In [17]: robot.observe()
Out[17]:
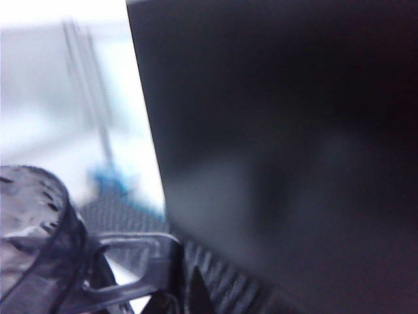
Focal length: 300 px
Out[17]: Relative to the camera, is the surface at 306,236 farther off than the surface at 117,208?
No
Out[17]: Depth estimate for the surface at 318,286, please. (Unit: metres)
0.267 m
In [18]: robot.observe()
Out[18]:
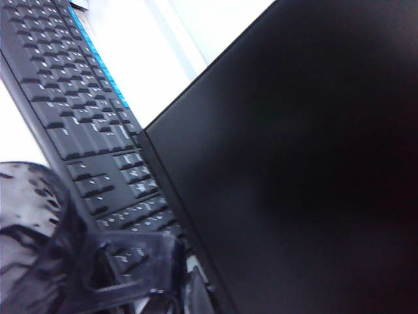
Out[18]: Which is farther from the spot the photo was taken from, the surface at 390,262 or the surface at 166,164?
The surface at 166,164
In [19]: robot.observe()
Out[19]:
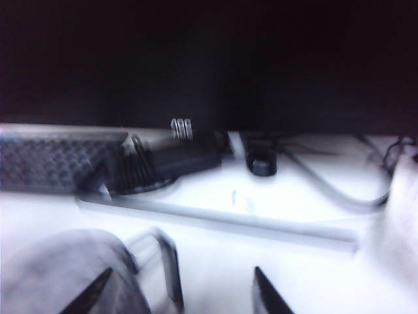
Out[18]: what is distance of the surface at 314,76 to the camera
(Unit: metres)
0.208 m
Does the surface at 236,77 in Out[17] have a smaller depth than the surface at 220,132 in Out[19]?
Yes
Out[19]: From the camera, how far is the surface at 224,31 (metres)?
0.254 m
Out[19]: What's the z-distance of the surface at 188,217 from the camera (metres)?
0.340 m
